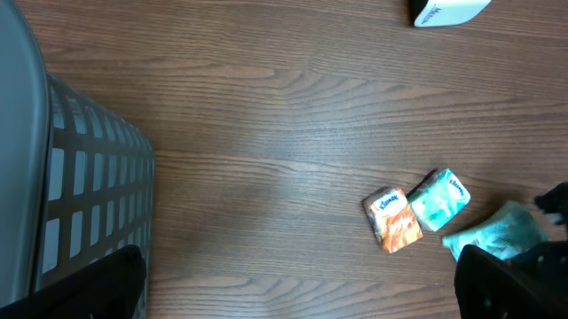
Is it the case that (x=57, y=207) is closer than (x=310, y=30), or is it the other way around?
(x=57, y=207)

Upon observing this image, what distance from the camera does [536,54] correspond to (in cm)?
43.1

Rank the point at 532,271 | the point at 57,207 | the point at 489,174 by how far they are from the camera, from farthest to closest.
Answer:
1. the point at 489,174
2. the point at 532,271
3. the point at 57,207

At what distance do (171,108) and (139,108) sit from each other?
41mm

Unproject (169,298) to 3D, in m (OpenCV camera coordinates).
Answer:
(-0.155, 0.183, 0.381)

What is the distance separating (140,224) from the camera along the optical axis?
303mm

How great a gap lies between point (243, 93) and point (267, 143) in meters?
0.076

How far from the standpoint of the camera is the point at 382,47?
0.409 meters

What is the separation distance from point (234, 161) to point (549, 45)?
502 mm

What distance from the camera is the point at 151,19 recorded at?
38.2 cm

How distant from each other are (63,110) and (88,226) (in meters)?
0.075

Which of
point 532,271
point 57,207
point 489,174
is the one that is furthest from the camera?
point 489,174

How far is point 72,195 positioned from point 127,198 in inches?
3.73

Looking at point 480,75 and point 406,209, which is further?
point 480,75

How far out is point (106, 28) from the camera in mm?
376

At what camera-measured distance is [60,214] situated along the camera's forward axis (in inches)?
6.03

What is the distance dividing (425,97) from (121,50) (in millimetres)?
424

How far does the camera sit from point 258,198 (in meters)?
0.391

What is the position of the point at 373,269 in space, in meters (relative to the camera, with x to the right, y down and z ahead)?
(0.124, 0.154, 0.404)

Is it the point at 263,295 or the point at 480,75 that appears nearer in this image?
the point at 263,295

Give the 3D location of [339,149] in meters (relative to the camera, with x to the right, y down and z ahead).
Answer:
(0.075, -0.015, 0.401)

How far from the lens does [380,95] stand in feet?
1.338

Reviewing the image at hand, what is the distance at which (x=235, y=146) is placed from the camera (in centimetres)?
38.9
